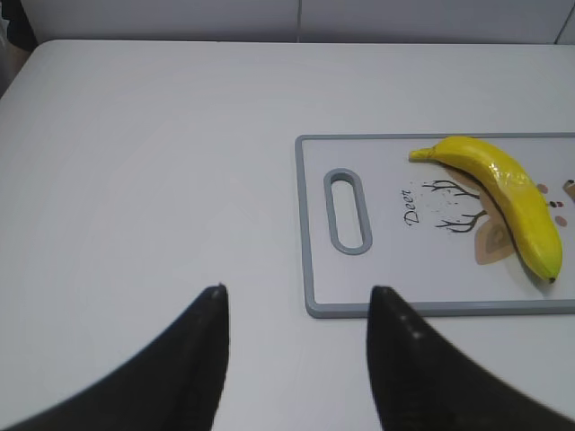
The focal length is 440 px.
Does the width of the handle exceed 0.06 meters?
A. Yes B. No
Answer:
B.
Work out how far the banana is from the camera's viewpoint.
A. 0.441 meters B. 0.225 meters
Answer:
A.
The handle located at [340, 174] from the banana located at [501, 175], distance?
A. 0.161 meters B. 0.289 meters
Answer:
A.
